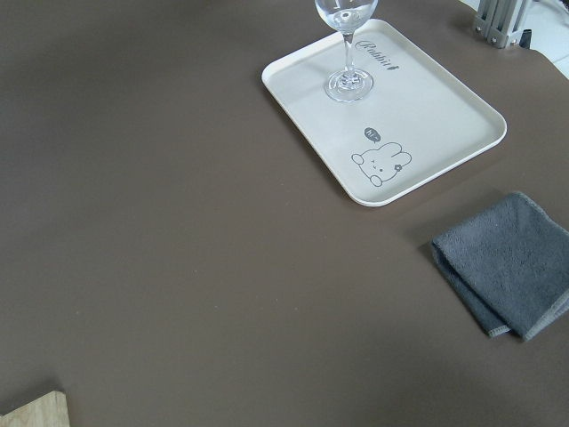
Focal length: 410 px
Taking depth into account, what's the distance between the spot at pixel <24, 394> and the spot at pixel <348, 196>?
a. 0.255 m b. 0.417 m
b
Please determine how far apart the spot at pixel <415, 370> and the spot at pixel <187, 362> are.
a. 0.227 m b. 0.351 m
a
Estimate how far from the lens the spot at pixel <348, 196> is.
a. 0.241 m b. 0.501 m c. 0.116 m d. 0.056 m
b
